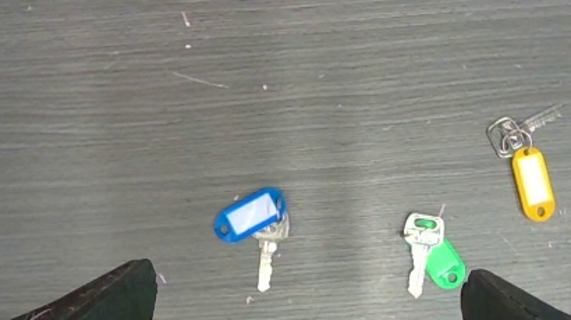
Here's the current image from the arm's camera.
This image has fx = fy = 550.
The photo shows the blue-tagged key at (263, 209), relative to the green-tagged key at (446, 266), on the left.
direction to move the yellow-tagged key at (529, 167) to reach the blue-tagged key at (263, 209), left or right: left
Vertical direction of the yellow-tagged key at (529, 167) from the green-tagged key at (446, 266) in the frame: up
